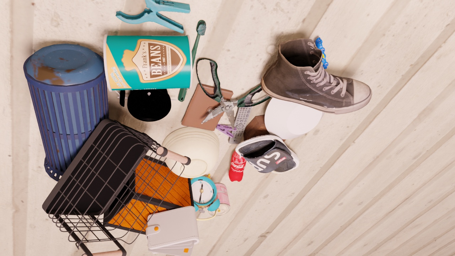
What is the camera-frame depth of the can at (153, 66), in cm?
59.4
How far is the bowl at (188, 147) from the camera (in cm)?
81.8
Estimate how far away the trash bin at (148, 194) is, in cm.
84.1
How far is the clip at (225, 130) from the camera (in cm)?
80.6
